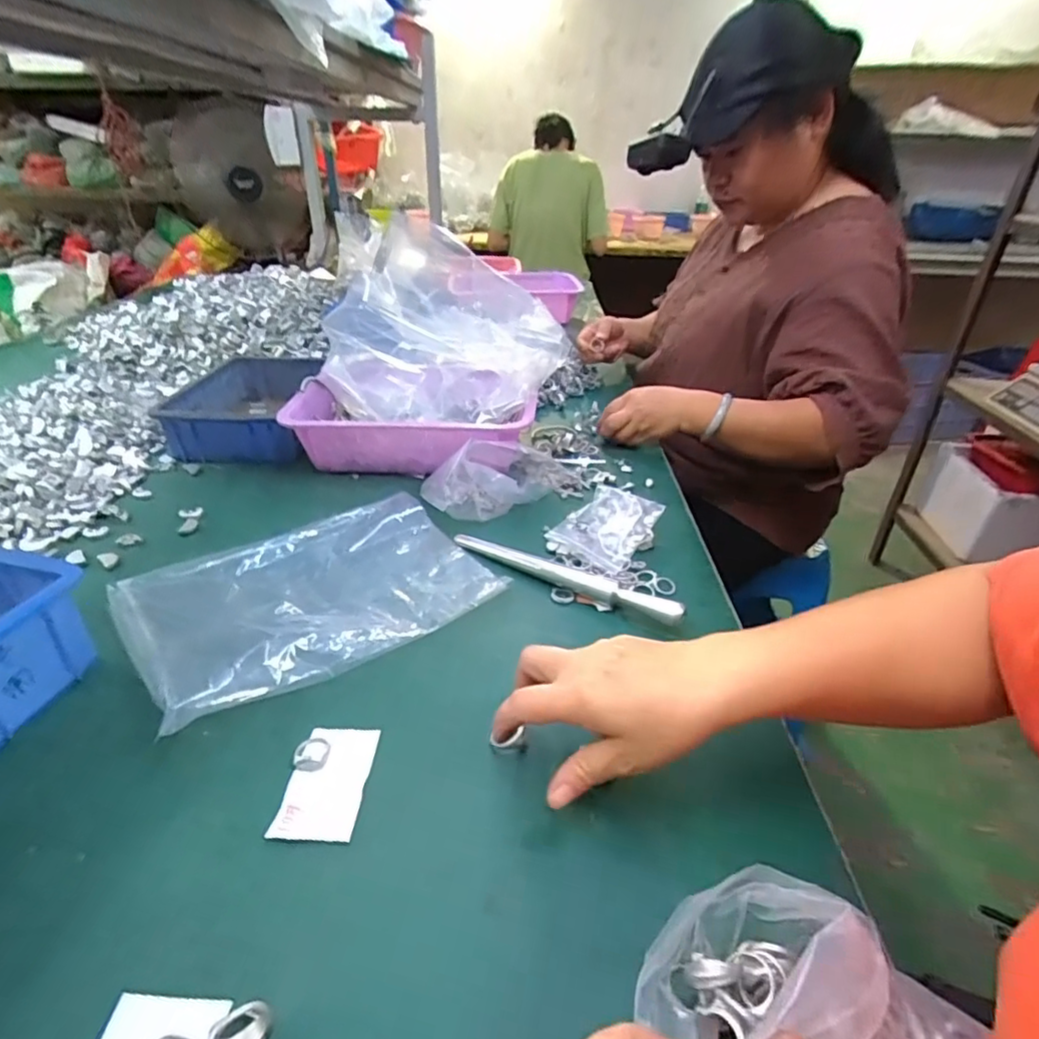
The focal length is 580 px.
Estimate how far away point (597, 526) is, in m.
0.594
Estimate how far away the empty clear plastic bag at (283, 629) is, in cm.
53.0
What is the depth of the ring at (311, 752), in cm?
38.9
